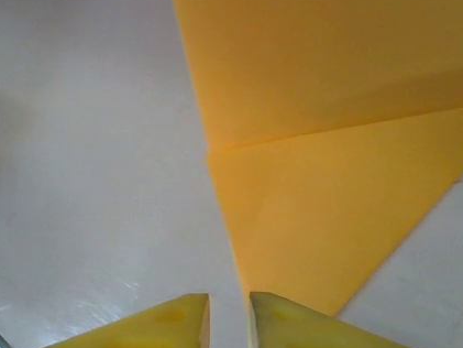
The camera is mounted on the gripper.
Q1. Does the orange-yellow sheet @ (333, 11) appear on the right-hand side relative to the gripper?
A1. Yes

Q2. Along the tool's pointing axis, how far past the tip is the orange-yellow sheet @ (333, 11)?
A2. ~0.068 meters

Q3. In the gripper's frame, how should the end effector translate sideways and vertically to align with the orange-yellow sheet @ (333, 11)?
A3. Right by 0.031 meters, up by 0.054 meters

